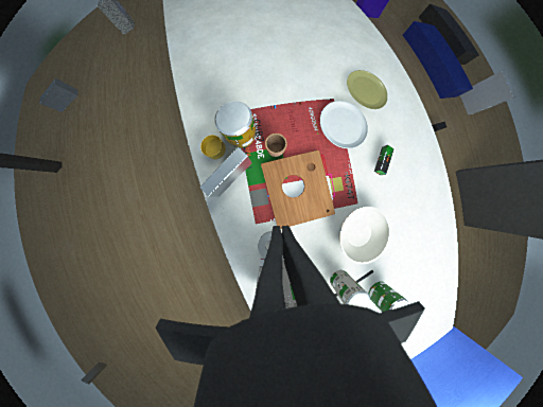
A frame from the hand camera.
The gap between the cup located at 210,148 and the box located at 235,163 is 1.5 inches.
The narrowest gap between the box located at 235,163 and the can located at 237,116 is 0.8 inches.
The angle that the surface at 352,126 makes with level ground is 0 degrees.
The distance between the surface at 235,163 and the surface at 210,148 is 4.9 inches.
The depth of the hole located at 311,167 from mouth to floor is 0.4 inches.
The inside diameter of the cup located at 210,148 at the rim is 1.9 inches.
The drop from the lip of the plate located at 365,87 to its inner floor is 0.3 inches.
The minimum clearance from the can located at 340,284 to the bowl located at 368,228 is 1.4 inches.
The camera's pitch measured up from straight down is 2 degrees.
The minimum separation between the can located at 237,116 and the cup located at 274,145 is 1.3 inches.
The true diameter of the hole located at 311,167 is 0.8 inches.
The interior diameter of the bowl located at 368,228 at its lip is 5.1 inches.
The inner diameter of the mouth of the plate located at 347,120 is 5.0 inches.
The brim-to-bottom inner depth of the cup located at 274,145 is 2.0 inches.
